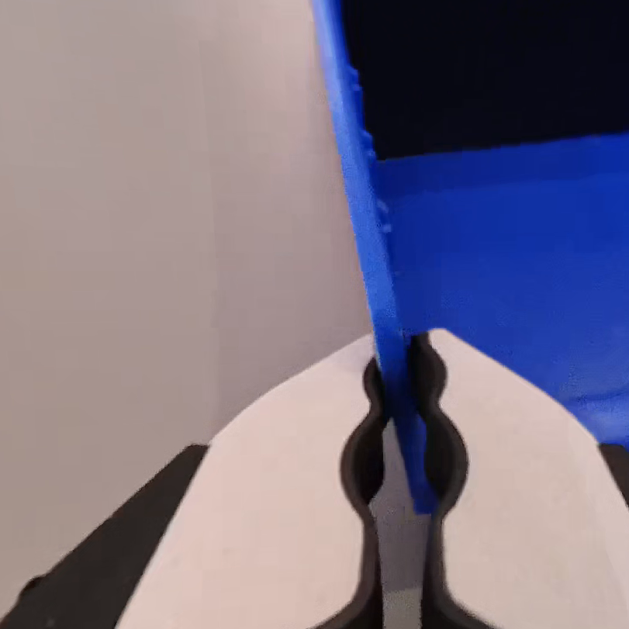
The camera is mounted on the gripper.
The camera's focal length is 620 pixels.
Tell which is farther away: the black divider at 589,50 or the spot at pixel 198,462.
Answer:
The black divider at 589,50 sits farther back.
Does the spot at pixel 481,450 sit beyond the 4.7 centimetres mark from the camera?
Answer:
yes
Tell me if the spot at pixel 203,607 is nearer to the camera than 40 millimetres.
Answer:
no
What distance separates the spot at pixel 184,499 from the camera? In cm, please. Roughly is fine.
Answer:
About 9 centimetres.
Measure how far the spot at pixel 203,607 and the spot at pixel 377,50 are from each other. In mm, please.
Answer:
Somewhere around 190 millimetres.
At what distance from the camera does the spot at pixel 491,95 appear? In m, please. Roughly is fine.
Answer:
The spot at pixel 491,95 sits about 0.23 metres away.
